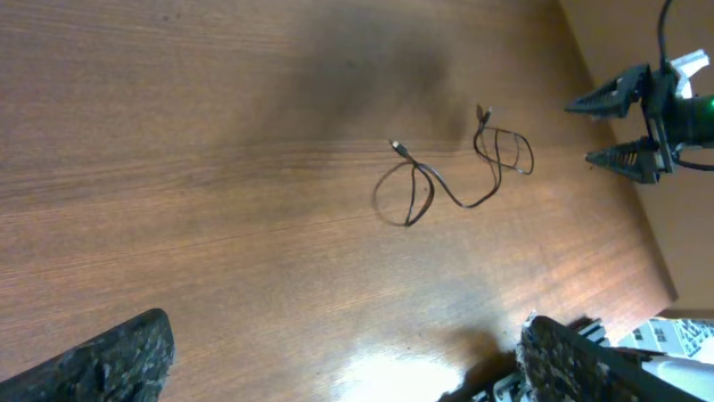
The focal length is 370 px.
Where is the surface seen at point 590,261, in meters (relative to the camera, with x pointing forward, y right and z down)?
(0.705, 0.448, 0.116)

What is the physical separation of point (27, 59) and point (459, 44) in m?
0.627

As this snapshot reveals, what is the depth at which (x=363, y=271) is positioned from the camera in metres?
0.461

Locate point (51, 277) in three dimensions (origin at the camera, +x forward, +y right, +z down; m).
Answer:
(0.313, -0.262, 0.065)

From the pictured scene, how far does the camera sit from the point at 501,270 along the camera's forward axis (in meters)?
0.580

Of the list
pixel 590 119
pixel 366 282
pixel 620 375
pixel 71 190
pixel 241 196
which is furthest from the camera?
pixel 590 119

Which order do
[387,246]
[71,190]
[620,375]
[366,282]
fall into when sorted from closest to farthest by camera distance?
[620,375], [71,190], [366,282], [387,246]

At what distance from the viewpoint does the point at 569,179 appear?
746mm

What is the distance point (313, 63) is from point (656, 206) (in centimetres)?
84.2

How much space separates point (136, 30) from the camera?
1.328 ft

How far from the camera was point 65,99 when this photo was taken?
13.93 inches

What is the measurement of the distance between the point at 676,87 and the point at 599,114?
9.1cm

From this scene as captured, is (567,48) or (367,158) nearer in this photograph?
(367,158)

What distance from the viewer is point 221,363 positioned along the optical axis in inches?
14.07

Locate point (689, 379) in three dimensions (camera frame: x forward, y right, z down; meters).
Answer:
(0.370, 0.335, 0.180)

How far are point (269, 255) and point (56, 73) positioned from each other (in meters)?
0.274

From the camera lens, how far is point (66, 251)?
0.322 metres

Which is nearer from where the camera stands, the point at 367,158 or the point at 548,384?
the point at 548,384

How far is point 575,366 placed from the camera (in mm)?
78

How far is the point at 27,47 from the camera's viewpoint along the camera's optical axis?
13.82 inches

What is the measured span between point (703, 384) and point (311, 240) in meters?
0.424

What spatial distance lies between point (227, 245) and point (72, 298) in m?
0.137

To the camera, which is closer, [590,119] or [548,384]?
[548,384]
